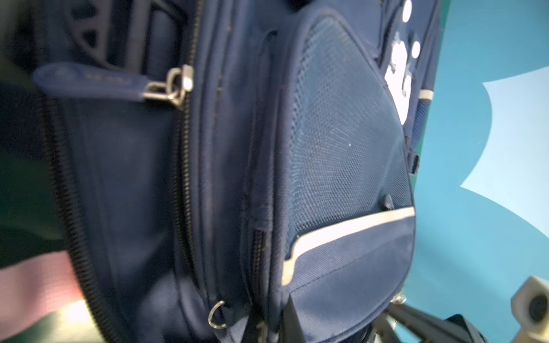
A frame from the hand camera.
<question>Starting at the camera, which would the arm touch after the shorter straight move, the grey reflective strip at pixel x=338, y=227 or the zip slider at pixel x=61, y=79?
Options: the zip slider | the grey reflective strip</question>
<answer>the zip slider</answer>
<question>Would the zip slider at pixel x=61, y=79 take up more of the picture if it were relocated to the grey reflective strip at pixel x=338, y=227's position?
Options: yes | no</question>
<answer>no</answer>
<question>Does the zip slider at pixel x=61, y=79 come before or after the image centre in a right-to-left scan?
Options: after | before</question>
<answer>after</answer>
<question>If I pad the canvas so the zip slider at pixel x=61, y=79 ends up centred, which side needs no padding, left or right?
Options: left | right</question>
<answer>right</answer>
